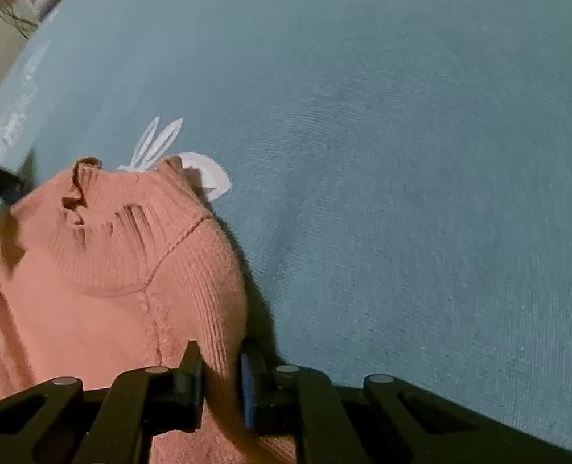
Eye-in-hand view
### distance camera the sweater at (124,274)
Report lengths in millimeters. Tell me briefly.
About 187 mm.

### distance camera point (163,316)
Report lengths in millimeters. Tell me briefly.
About 160 mm.

### distance camera point (295,222)
Report lengths in millimeters. Tell me briefly.
About 168 mm.

